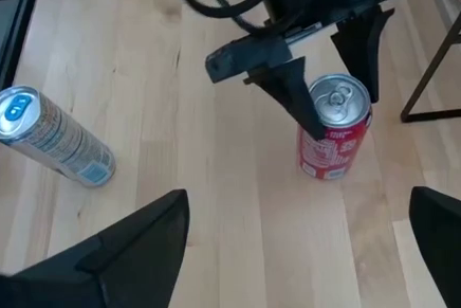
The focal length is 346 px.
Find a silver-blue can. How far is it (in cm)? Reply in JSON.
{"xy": [47, 136], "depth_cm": 29.9}
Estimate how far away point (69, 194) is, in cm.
40.0
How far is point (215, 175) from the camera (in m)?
0.401
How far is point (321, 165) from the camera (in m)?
0.358
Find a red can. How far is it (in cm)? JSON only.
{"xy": [330, 136], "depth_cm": 30.5}
